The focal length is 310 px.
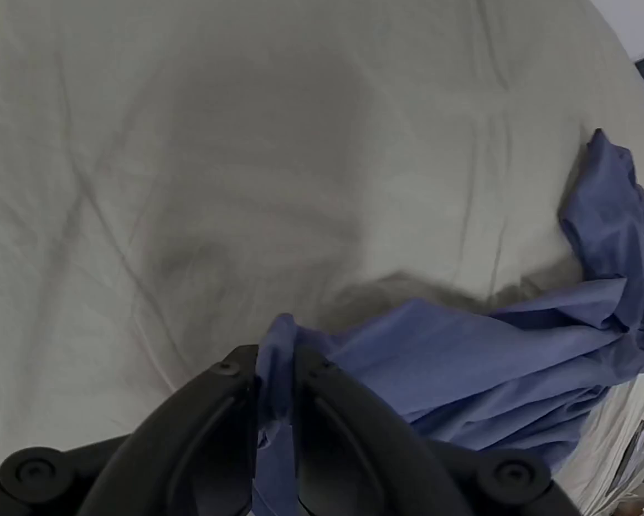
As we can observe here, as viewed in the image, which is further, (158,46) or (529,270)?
(529,270)

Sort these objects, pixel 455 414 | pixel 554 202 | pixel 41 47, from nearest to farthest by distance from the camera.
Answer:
pixel 41 47 < pixel 455 414 < pixel 554 202

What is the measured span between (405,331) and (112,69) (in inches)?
7.49

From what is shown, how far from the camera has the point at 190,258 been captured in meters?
0.123

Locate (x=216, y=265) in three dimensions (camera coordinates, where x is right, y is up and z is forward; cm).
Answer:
(-4.4, -0.4, 12.6)

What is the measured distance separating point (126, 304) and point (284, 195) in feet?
0.274

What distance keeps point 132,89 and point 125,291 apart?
9.3 centimetres

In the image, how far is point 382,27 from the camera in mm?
156

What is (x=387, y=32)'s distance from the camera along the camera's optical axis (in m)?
0.157

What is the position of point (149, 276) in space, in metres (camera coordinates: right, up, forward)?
(-0.071, -0.010, 0.117)

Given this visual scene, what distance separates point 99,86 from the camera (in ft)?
0.349

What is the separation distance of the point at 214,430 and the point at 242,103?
13.0 centimetres

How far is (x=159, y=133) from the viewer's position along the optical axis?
117 millimetres

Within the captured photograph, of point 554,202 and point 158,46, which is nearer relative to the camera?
point 158,46

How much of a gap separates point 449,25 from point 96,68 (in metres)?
0.233

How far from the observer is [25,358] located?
0.316ft

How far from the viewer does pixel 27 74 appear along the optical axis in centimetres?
9.1

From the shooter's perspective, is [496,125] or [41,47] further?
[496,125]

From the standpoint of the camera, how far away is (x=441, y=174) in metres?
0.164

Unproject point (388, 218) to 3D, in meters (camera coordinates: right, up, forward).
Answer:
(0.033, 0.019, 0.152)

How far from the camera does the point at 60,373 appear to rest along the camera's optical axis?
4.03 inches

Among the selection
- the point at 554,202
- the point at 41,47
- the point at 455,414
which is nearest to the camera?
the point at 41,47

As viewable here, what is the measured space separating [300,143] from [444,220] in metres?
0.088
